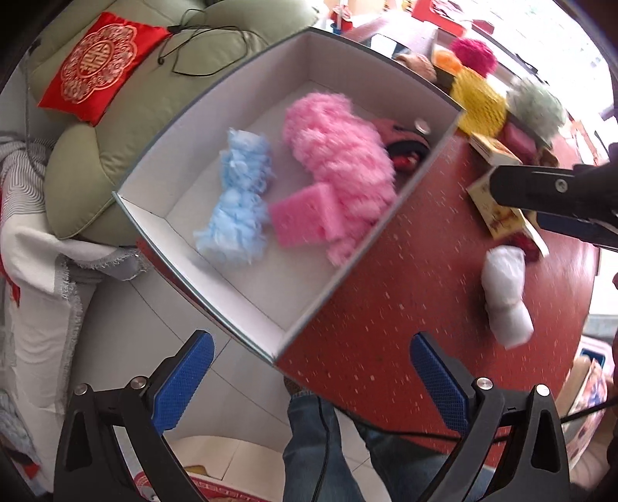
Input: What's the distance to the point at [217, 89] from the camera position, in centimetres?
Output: roughly 17.1cm
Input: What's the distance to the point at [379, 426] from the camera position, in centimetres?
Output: roughly 22.9cm
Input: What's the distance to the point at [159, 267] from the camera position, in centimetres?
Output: roughly 24.3cm
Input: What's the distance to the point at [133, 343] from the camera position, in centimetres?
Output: roughly 77.3cm
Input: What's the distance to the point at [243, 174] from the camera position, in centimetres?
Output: roughly 21.4cm
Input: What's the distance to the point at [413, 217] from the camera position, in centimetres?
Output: roughly 25.2cm
